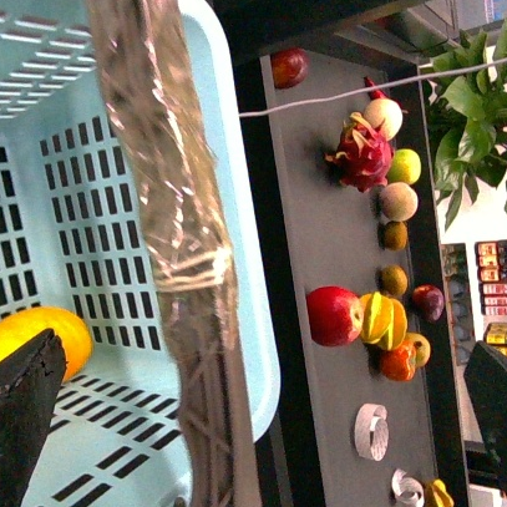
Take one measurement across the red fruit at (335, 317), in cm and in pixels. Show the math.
Real span: about 9.3 cm
Edges: (335, 287), (335, 345)
Apparent span = 345 - 287 = 58 px
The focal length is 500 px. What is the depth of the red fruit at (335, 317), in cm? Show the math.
Depth = focal length * real span / apparent span = 500 * 9.3 / 58 = 80.2 cm
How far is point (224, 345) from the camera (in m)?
0.099
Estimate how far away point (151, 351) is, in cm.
39.6
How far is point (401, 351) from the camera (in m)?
1.017
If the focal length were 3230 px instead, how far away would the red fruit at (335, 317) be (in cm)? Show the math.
Depth = focal length * real span / apparent span = 3230 * 9.3 / 58 = 517.9 cm
